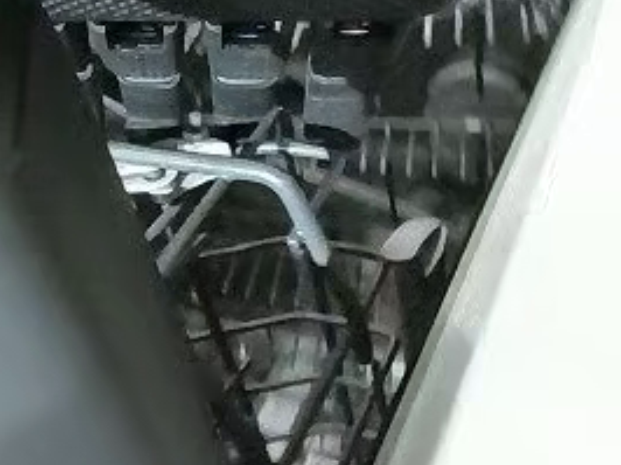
Q1. Say whether the spot at pixel (225, 115) sits closer to the lens than the spot at pixel (115, 185) does.
1. Yes
2. No
A1. 2. No

